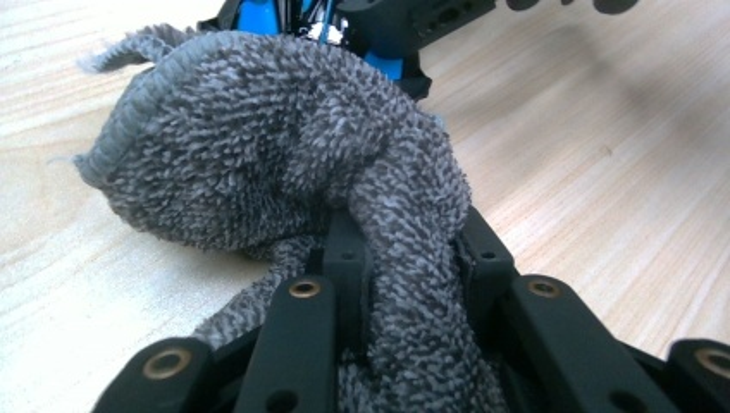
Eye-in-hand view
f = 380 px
[INFO] the cloth at (283, 172) distance from lens: 80 mm
[INFO] the spot at pixel (257, 257) depth: 102 mm
[INFO] nearer to lens (the spot at pixel (629, 114) / the spot at pixel (80, 52)): The spot at pixel (80, 52)
[INFO] Euclidean the spot at pixel (295, 396)–the cloth at (283, 172): 46 mm
[INFO] the spot at pixel (384, 272) distance from lens: 72 mm
[INFO] the spot at pixel (80, 52) / the spot at pixel (333, 179) distance: 115 mm
[INFO] depth reading for the spot at pixel (295, 396): 48 mm
[INFO] depth to the spot at pixel (333, 179): 80 mm
